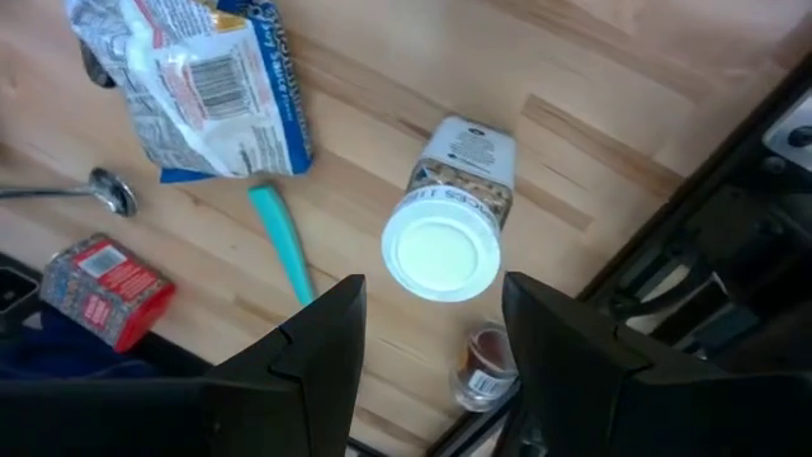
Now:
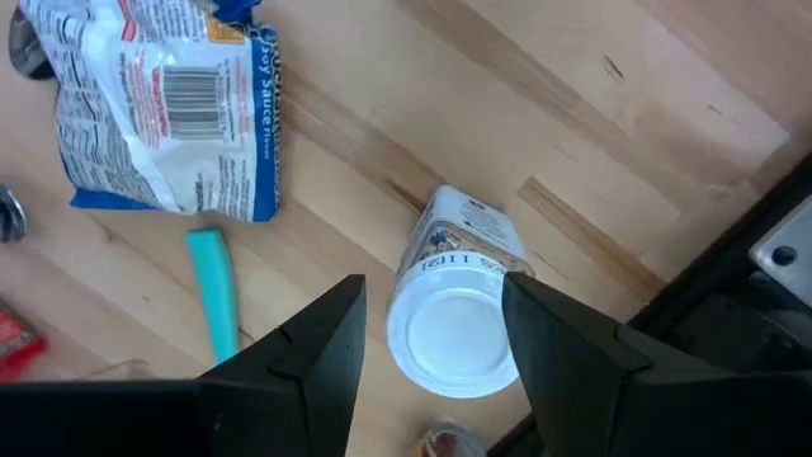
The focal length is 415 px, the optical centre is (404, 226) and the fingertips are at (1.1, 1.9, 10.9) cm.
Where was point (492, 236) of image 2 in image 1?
[477, 164]
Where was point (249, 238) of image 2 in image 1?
[297, 187]
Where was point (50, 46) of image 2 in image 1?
[107, 65]
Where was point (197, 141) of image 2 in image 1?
[230, 118]
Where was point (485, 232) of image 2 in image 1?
[469, 162]
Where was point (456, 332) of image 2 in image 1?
[436, 251]
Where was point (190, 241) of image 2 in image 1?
[253, 197]
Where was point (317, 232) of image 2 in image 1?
[351, 174]
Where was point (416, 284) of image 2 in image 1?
[398, 216]
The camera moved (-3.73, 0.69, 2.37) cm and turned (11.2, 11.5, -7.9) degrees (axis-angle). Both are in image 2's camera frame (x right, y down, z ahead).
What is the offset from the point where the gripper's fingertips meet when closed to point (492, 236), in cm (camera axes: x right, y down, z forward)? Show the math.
Same point in image 1: (477, 164)
Lens distortion: small
Without the rotation = (477, 164) rotated by (-11.2, -11.5, 7.9) degrees = (395, 251)
Disparity in x = 395 - 492 = -97 px
Pixels from centre = 395 - 404 = -9 px
Depth = (focal length * move right - pixels from centre * move ahead) / disparity = (415 * (-3.73) - (-9) * 2.37) / (-97) = (-1547.95 - (-21.33)) / (-97) = -1526.62 / (-97) = 15.7 cm
Right of the camera = (x - centre x) * depth / focal length = (492 - 404) * 15.7 / 415 = 3.3 cm
Down from the camera = (y - centre y) * depth / focal length = (236 - 226) * 15.7 / 415 = 0.4 cm
Offset = (right, down, depth) - fingertips = (3.3, 0.4, 15.7) - (1.1, 1.9, 10.9) = (2.2, -1.5, 4.8) cm
Is that point where the fingertips would close? no
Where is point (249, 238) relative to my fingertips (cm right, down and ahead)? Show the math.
Same point in image 1: (297, 187)
Lens distortion: small
Without the rotation = (297, 187) rotated by (-11.2, -11.5, 7.9) degrees = (204, 247)
Disparity in x = 204 - 249 = -45 px
Pixels from centre = 204 - 404 = -200 px
Depth = (focal length * move right - pixels from centre * move ahead) / disparity = (415 * (-3.73) - (-200) * 2.37) / (-45) = (-1547.95 - (-474)) / (-45) = -1073.95 / (-45) = 23.9 cm
Right of the camera = (x - centre x) * depth / focal length = (249 - 404) * 23.9 / 415 = -8.9 cm
Down from the camera = (y - centre y) * depth / focal length = (238 - 226) * 23.9 / 415 = 0.7 cm
Offset = (right, down, depth) - fingertips = (-8.9, 0.7, 23.9) - (1.1, 1.9, 10.9) = (-10.0, -1.2, 13.0) cm
Is that point where the fingertips would close? no
